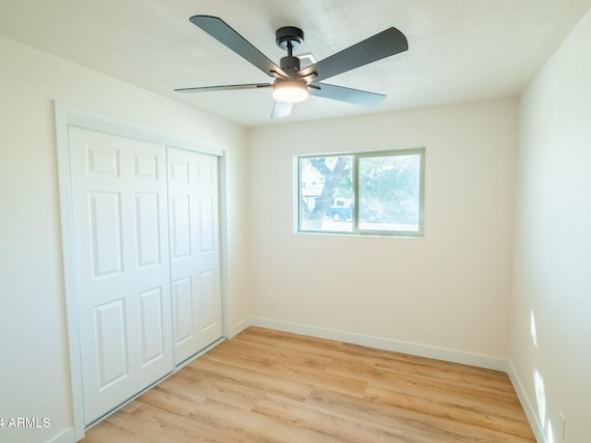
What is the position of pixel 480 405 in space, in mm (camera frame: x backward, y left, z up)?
(-2151, -1404, -1393)

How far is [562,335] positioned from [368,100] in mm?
1723

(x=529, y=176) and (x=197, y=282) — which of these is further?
(x=197, y=282)

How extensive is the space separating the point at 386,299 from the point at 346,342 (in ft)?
2.28

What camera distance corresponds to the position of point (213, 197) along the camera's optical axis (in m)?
3.21

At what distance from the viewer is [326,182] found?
3370 mm

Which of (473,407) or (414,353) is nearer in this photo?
(473,407)

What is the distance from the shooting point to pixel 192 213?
2933 mm

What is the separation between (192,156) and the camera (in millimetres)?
2909

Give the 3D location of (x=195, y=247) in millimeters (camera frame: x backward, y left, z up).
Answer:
(-2991, 1000, -262)

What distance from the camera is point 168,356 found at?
2689 mm

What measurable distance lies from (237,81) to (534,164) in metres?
2.23

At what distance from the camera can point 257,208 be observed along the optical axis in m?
3.63

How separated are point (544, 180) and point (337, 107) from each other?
5.65 feet

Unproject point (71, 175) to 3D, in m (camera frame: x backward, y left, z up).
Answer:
(-1.96, 1.45, 0.30)

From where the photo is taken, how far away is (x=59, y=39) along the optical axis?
65.5 inches

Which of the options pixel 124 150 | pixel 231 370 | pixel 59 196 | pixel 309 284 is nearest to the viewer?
pixel 59 196

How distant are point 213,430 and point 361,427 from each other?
3.33 feet

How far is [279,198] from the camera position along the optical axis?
350 centimetres

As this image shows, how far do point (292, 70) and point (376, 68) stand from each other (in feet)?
2.64

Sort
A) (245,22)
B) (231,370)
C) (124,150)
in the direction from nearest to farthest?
(245,22) < (124,150) < (231,370)

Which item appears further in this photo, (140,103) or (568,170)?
(140,103)

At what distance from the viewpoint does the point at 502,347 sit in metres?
2.59
